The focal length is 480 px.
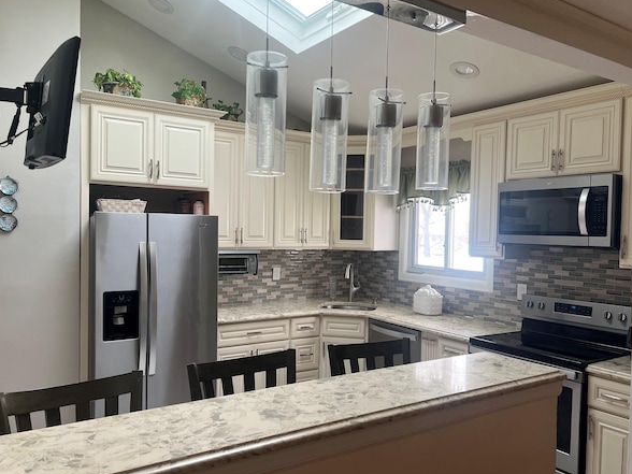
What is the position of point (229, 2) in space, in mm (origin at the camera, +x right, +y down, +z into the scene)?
(-585, -1582, 3245)

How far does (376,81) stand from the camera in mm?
3597

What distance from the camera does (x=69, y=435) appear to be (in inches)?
42.9

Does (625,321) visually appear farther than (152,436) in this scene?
Yes

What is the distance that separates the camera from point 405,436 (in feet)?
4.47

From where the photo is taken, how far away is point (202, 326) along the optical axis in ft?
10.5

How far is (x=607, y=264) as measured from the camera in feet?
9.70

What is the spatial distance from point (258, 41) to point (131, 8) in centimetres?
99

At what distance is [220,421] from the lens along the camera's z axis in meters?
1.19

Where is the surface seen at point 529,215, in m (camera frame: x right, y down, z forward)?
(1.33, -0.13, 3.03)

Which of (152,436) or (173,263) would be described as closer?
(152,436)

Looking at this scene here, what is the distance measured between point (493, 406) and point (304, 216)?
9.42 feet

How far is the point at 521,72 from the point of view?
9.90 ft

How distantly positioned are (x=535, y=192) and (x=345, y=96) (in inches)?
79.9

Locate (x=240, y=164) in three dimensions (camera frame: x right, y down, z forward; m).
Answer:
(-0.61, -0.58, 3.88)

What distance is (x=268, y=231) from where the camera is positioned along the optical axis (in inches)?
159

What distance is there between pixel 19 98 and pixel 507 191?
275 centimetres

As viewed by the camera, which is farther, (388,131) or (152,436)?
(388,131)

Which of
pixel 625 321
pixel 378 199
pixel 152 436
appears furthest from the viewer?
pixel 378 199

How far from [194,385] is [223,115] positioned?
247 centimetres

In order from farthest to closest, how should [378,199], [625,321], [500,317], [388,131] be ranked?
[378,199] > [500,317] > [625,321] > [388,131]

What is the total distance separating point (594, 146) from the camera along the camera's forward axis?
2.78 m

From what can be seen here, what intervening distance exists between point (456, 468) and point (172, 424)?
34.4 inches
